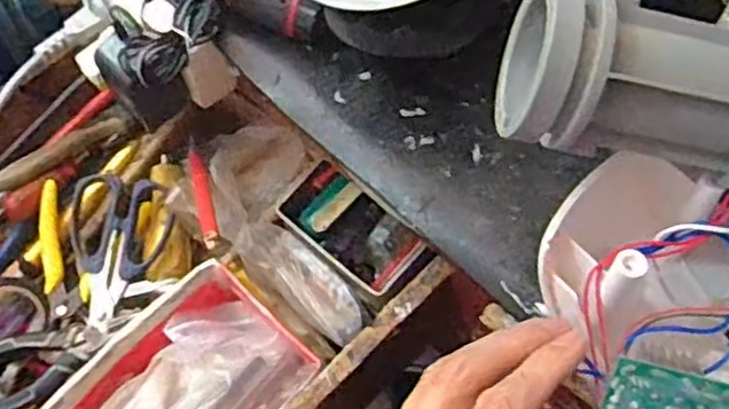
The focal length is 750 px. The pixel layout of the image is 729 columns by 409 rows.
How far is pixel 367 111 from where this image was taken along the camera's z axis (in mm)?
495

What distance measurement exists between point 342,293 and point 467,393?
240 millimetres

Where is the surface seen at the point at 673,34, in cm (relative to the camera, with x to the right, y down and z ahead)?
(12.6, -6.9, 31.5)

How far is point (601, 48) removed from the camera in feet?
0.945

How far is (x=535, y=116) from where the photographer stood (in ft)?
1.000

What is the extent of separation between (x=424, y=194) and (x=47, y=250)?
12.24 inches

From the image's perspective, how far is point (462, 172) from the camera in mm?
467

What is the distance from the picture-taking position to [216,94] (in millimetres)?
558

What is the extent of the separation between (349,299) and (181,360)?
0.408 ft

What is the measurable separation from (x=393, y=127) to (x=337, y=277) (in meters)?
0.122

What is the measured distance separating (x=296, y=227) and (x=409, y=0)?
0.191 metres

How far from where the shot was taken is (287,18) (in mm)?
500

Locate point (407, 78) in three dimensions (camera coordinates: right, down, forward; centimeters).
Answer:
(2.8, -8.2, 50.5)

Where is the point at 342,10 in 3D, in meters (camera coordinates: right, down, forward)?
(-0.014, -0.112, 0.446)

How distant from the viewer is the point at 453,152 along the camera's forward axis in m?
0.473

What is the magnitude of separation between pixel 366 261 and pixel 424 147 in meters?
0.145

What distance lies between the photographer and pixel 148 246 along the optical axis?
1.964 feet

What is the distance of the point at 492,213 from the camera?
45.1cm
